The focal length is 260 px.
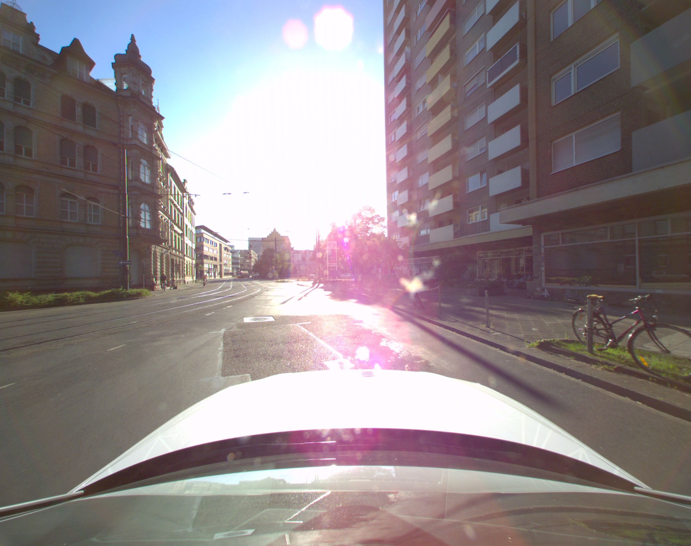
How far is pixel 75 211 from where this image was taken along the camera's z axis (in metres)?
20.7

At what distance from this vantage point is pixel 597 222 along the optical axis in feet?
31.5

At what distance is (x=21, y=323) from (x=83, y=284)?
16146 millimetres

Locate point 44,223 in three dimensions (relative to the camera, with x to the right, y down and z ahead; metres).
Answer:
(-22.75, -3.54, 19.22)

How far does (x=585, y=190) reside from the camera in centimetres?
870

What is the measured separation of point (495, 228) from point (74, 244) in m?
32.9

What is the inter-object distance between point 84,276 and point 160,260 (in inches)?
377

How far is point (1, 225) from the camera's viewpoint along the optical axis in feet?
57.4

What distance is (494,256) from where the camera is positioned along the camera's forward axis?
74.9 ft

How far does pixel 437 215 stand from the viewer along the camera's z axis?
84.3 feet

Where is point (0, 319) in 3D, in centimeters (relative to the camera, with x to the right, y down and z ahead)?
(-1303, 176, 963)

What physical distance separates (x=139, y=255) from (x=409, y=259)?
2850 cm

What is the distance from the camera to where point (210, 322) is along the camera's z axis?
820cm

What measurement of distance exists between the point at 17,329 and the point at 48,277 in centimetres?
1728

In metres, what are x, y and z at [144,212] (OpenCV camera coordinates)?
(-19.25, -5.43, 24.20)

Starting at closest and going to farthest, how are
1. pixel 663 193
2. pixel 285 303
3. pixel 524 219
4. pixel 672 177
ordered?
pixel 672 177
pixel 663 193
pixel 524 219
pixel 285 303

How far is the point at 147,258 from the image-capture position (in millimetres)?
25231

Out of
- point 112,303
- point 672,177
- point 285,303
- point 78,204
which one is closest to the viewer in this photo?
point 672,177

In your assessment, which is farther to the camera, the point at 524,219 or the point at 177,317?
the point at 524,219

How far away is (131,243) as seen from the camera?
23.4 metres

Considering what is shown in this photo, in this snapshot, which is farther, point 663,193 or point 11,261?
point 11,261

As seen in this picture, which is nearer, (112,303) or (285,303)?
(285,303)

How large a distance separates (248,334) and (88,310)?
35.2 feet
